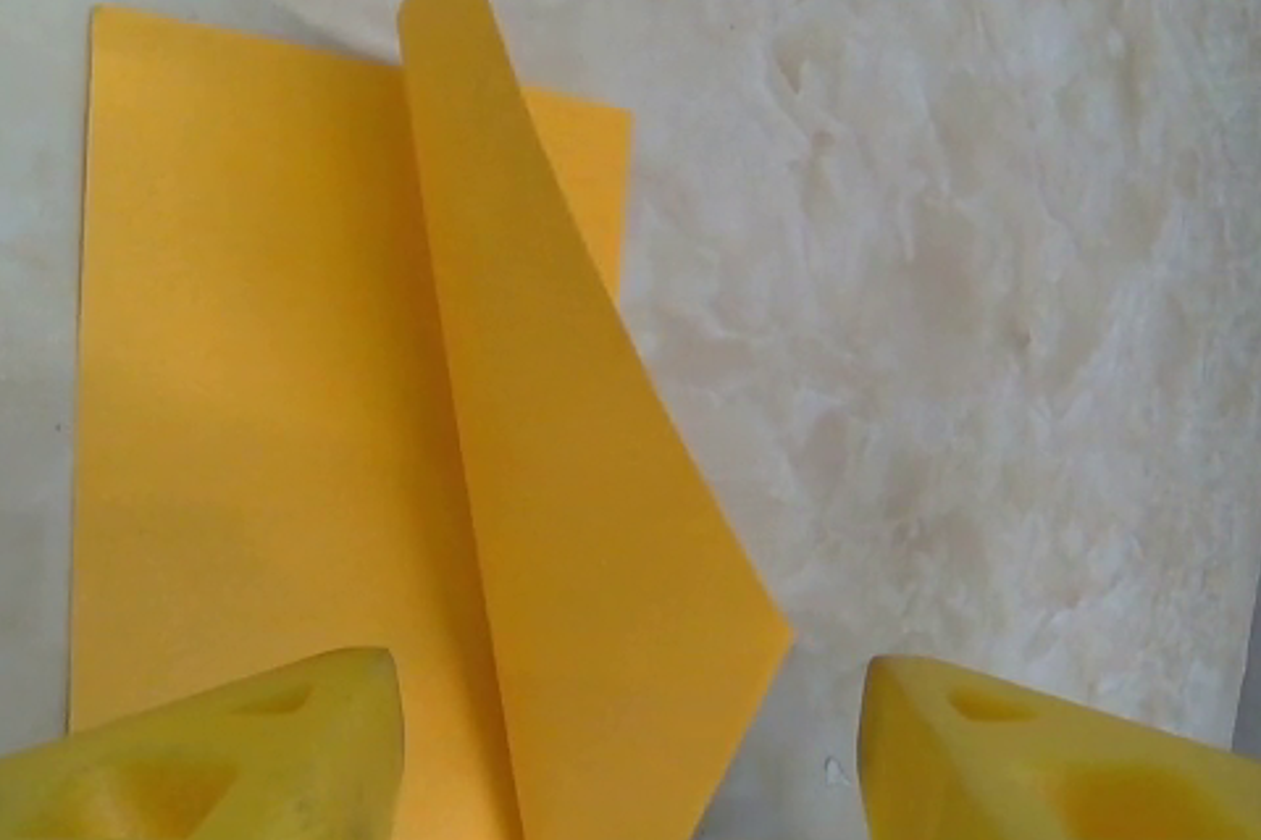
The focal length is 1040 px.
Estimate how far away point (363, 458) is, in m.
0.169
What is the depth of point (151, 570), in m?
0.145
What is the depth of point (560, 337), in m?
0.145
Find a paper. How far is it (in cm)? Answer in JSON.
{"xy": [269, 473], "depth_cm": 15.7}
